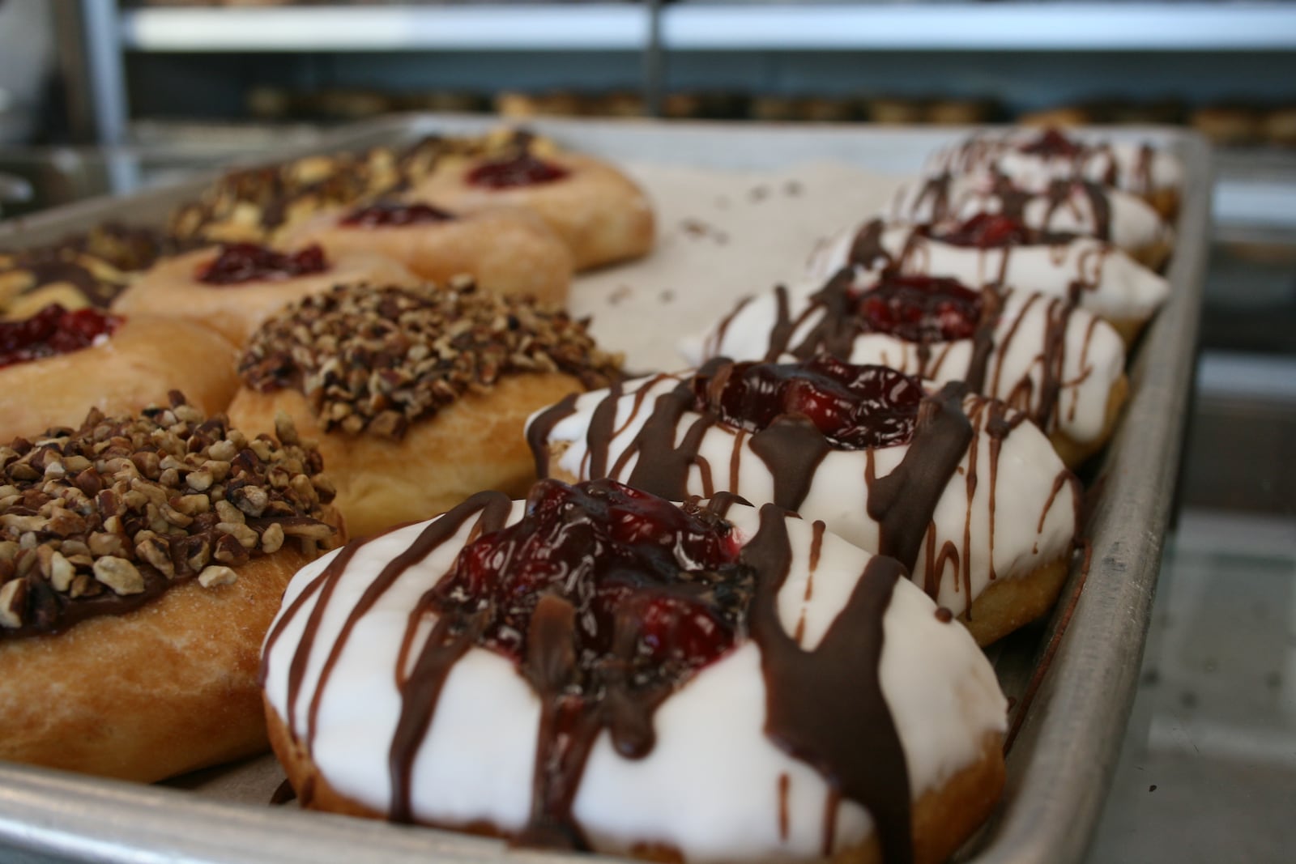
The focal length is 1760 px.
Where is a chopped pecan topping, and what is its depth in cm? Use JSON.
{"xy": [412, 352], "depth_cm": 38.8}
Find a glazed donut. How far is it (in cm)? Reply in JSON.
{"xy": [846, 468], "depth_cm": 32.6}
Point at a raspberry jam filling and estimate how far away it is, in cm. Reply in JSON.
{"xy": [608, 580], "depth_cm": 28.1}
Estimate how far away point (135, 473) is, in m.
0.323
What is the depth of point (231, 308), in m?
0.459
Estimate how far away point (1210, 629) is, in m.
0.429
